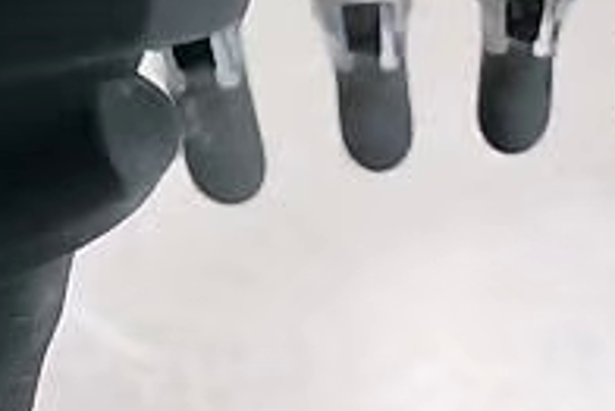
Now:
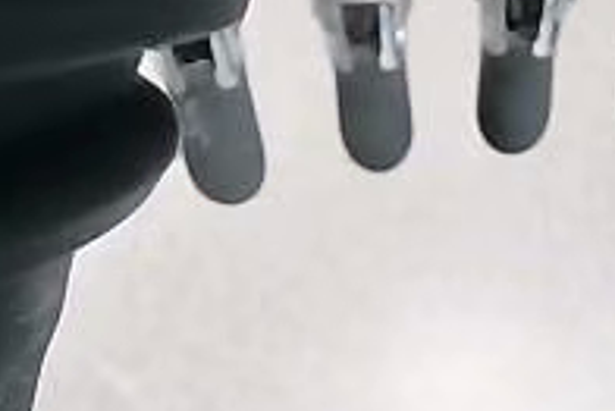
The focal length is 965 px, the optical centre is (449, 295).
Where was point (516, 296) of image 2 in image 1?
[474, 212]
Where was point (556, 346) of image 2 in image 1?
[524, 256]
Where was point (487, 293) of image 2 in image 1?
[444, 214]
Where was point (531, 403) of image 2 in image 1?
[509, 317]
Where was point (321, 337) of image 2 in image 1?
[281, 290]
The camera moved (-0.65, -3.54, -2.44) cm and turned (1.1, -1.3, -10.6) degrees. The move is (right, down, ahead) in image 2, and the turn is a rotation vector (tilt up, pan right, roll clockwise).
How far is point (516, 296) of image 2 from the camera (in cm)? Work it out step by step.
In image 1: (474, 212)
Lens distortion: small
With the camera's turn undone = (474, 212) rotated by (-1.1, 1.3, 10.6) degrees = (509, 238)
Parallax in y = 238 − 296 = -58 px
Pixels from centre = 238 − 295 = -57 px
Depth = (focal length × move down − pixels from centre × move ahead) ÷ parallax = (965 × (-3.54) − (-57) × (-2.44)) ÷ (-58) = (-3416.1 − 139.08) ÷ (-58) = -3555.18 ÷ (-58) = 61.3 cm
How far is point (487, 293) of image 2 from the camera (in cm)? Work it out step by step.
In image 1: (444, 214)
Lens distortion: small
With the camera's turn undone = (444, 214) rotated by (-1.1, 1.3, 10.6) degrees = (479, 235)
Parallax in y = 235 − 293 = -58 px
Pixels from centre = 235 − 295 = -60 px
Depth = (focal length × move down − pixels from centre × move ahead) ÷ parallax = (965 × (-3.54) − (-60) × (-2.44)) ÷ (-58) = (-3416.1 − 146.4) ÷ (-58) = -3562.5 ÷ (-58) = 61.4 cm
